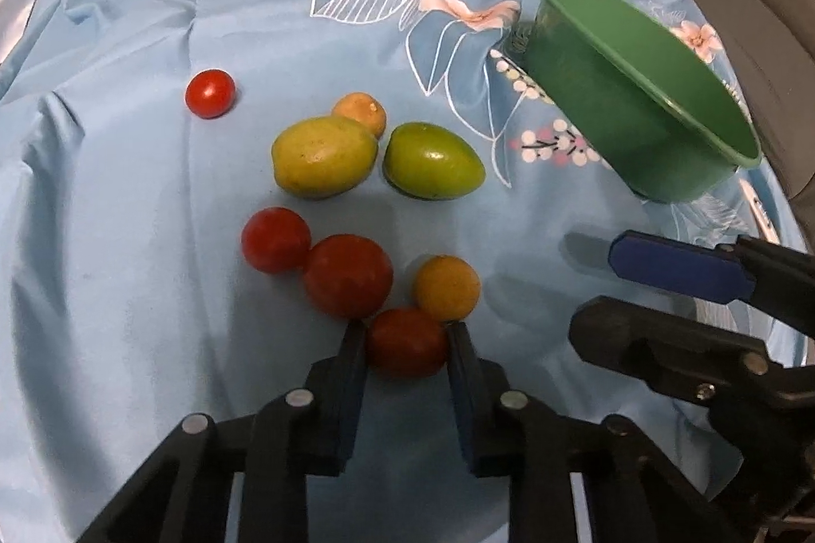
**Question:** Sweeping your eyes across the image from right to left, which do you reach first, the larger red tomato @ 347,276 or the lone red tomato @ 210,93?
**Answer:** the larger red tomato

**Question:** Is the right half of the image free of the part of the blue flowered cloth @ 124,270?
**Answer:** yes

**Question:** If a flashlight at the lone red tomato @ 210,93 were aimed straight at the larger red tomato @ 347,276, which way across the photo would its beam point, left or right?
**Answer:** right

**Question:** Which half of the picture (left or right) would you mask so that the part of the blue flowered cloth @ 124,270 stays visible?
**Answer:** right

